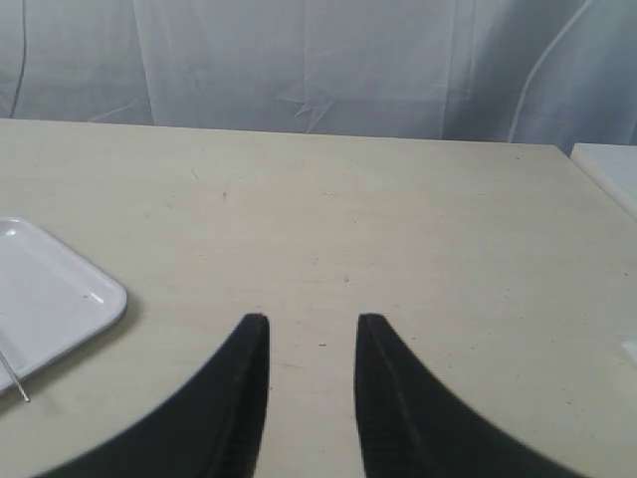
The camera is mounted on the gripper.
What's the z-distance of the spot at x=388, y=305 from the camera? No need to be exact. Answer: 0.39 meters from the camera.
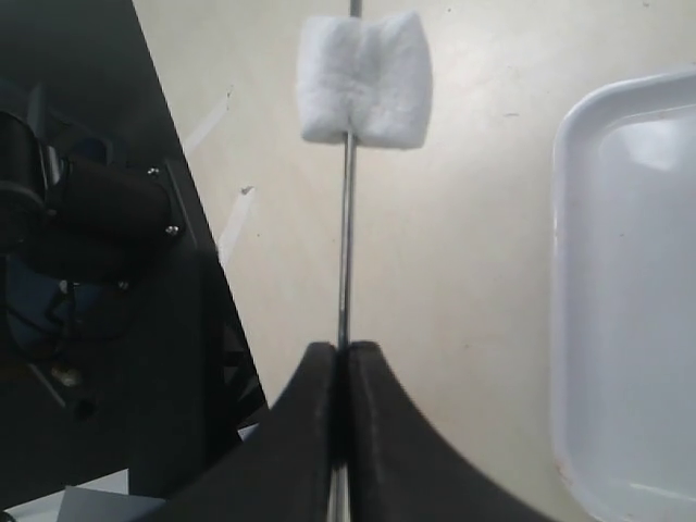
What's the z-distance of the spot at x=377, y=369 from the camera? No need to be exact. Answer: 0.10 meters from the camera.
